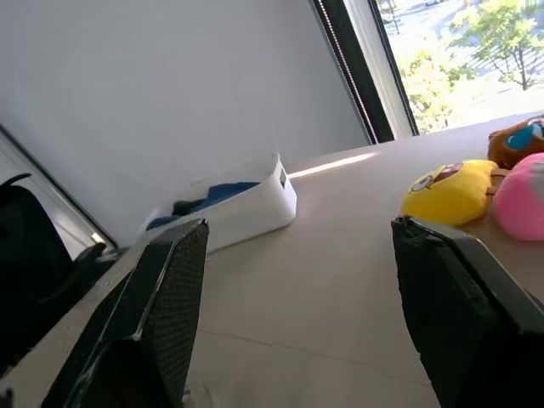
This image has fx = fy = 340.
Find a white tub and give the pixel. (241, 203)
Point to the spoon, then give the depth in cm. This photo doesn't show any spoon.
